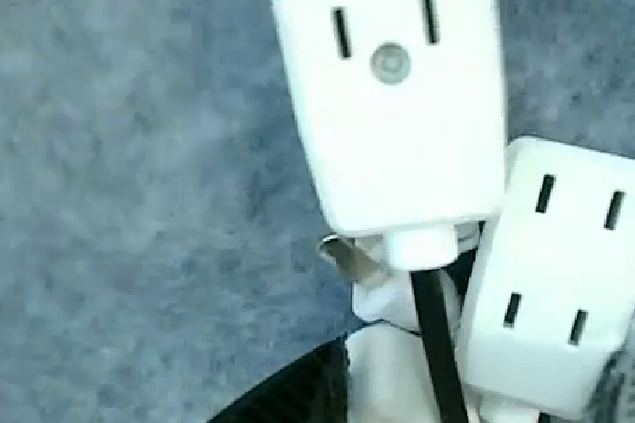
How long is the small outlet block at pixel (561, 273), measured along its longest visible side in inches? Answer: approximately 2.0 in
What's the minimum gripper opening that fits around the small outlet block at pixel (561, 273) in inches? Answer: approximately 1.2 in
Give me the depth of the big outlet block at pixel (386, 77). Measure in inches. Answer: approximately 3.4 in
Can you estimate how far the white plug at pixel (386, 411) is from the small outlet block at pixel (561, 273) in inches? Answer: approximately 1.8 in
